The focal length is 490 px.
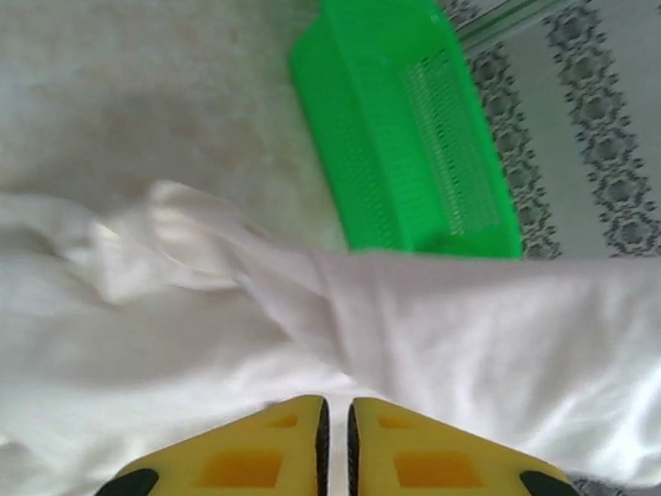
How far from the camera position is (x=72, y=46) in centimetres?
36.9

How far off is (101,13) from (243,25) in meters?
0.152

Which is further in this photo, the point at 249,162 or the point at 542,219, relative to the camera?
the point at 542,219

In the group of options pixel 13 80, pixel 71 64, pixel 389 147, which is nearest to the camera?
pixel 13 80

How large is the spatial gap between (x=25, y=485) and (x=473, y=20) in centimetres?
77.2

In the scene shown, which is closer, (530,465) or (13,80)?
(530,465)

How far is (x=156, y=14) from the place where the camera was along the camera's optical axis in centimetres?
42.9

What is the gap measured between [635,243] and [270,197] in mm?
503

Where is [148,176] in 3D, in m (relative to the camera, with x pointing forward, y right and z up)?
(0.392, -0.145, 0.057)

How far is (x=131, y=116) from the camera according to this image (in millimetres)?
392

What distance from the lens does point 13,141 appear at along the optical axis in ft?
1.070

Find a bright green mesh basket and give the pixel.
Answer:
[406, 125]

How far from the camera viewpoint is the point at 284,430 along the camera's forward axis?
76 millimetres

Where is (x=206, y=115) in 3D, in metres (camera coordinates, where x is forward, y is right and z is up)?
(0.445, -0.113, 0.121)

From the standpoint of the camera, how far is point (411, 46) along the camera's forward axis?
0.653 meters

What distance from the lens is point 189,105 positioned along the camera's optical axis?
17.10 inches

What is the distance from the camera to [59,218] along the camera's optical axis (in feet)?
1.035

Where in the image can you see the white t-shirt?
(506, 335)

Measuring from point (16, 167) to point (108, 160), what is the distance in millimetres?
63
